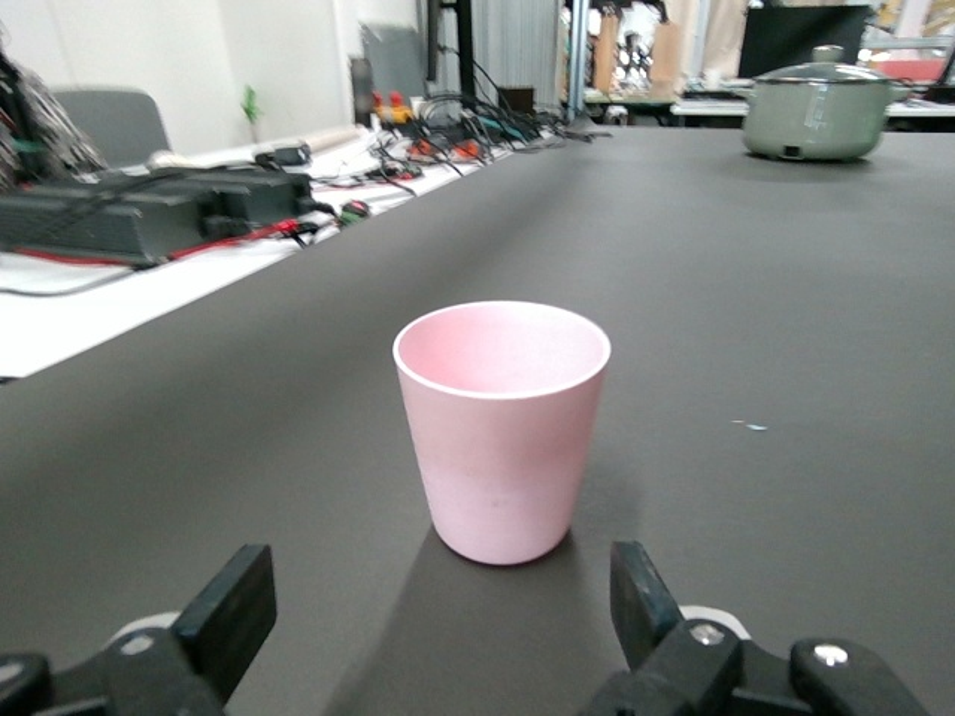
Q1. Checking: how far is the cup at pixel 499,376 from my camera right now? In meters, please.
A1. 0.239 m.

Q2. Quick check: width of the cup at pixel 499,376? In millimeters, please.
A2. 65 mm.

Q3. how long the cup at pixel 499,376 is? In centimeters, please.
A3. 9.9 cm.

